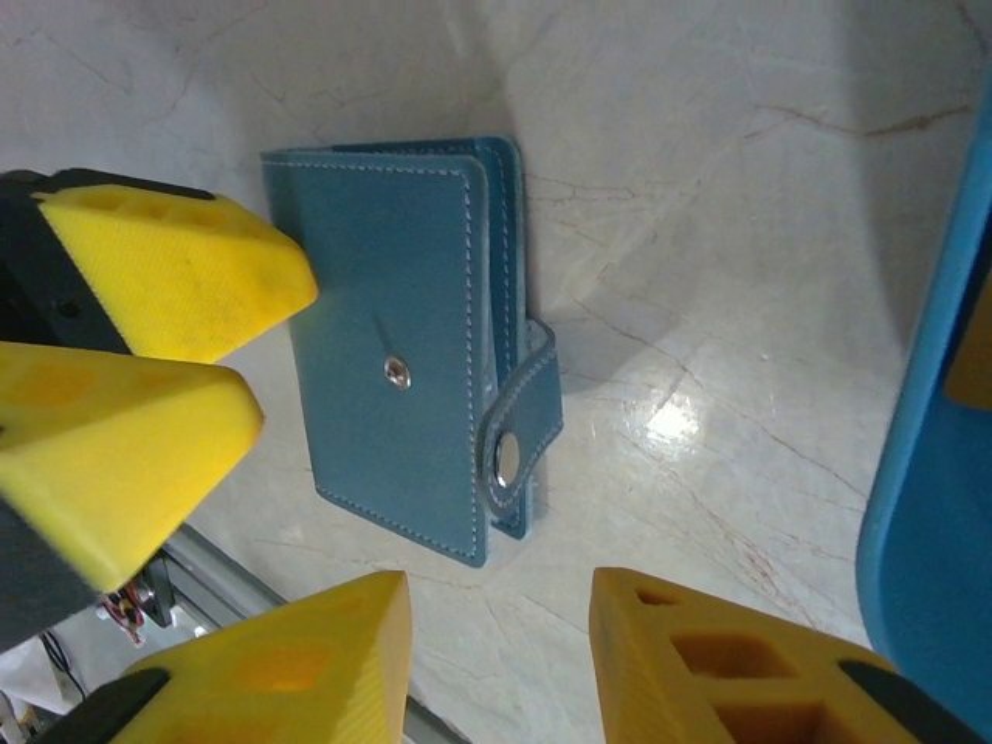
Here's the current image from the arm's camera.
[request] Still short of the teal-blue leather card holder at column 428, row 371 after the jaws advance 0.11 m straight ahead?
[reply] no
[request] Should the TCP slide left or right to align with the teal-blue leather card holder?
[reply] left
